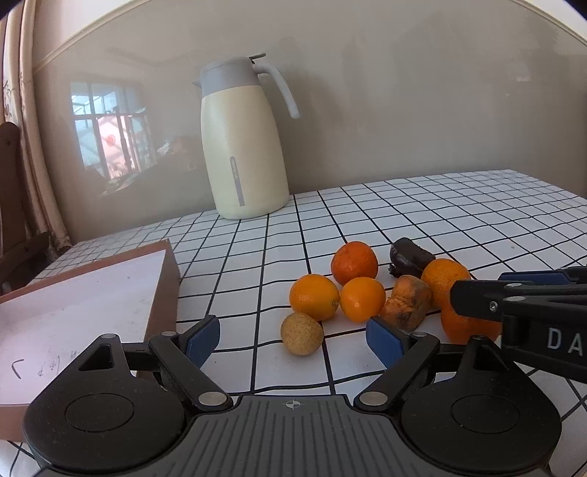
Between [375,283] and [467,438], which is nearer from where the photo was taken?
[467,438]

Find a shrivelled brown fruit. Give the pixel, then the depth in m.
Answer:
(405, 302), 0.157 m

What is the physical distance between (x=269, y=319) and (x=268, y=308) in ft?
0.049

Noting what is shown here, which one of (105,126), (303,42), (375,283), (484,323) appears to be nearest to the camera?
(484,323)

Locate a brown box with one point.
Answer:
(167, 290)

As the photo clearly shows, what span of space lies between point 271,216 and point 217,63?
26.9 centimetres

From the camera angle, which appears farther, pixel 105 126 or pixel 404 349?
pixel 105 126

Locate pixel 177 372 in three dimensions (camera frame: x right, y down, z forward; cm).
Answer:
(-3.4, 3.5, 7.0)

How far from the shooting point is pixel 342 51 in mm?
439

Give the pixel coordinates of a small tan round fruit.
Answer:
(301, 333)

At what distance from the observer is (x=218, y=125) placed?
0.381 metres

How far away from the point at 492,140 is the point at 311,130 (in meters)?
0.463

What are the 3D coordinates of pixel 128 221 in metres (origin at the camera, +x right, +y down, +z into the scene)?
(-0.398, -0.079, 0.574)

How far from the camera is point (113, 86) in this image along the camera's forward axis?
437mm

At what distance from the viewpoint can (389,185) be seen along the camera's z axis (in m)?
0.493

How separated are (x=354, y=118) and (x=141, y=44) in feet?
1.673

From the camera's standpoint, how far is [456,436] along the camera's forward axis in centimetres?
4.2

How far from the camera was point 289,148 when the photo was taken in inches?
20.65

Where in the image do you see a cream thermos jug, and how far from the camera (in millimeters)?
(244, 146), 394 millimeters

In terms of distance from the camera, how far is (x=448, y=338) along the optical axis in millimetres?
150

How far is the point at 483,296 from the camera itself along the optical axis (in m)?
0.104
